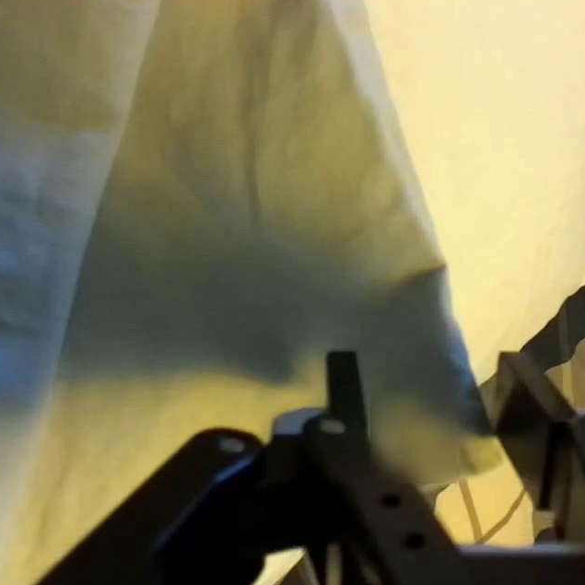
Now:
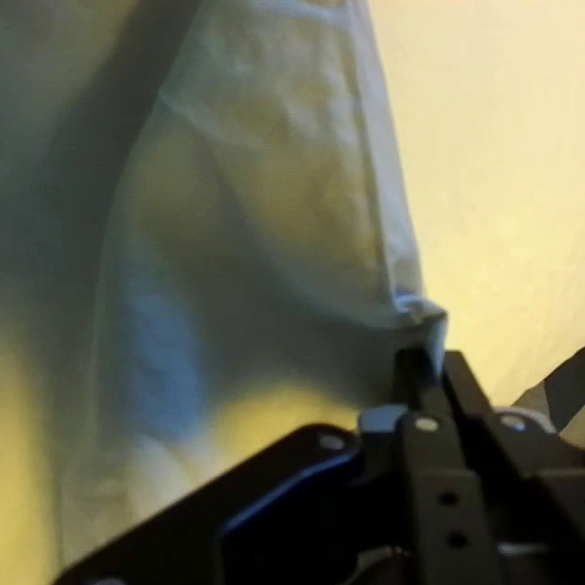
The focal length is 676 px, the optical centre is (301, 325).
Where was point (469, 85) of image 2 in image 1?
[467, 52]
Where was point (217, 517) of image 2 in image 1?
on the gripper
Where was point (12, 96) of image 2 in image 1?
[20, 57]
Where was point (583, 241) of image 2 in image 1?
[561, 213]
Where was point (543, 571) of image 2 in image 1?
on the gripper
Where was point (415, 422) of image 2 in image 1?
on the gripper
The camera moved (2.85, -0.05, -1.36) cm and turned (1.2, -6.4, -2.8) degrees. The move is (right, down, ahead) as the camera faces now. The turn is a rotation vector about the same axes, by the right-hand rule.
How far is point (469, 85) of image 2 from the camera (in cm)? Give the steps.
Match in image 1: (467, 52)
Lens distortion: small
Without the rotation = (467, 52) rotated by (-1.2, 6.4, 2.8) degrees = (561, 69)
Disparity in x = 561 - 469 = 92 px
Pixels from centre = 561 - 301 = 260 px
Depth = (focal length * move right - pixels from centre * move ahead) / disparity = (676 * 2.85 - 260 * (-1.36)) / 92 = (1926.6 - (-353.6)) / 92 = 2280.2 / 92 = 24.8 cm
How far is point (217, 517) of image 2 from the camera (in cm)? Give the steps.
Match in image 1: it moves with the camera, so can't triangulate
Estimated depth ≈ 10.0 cm
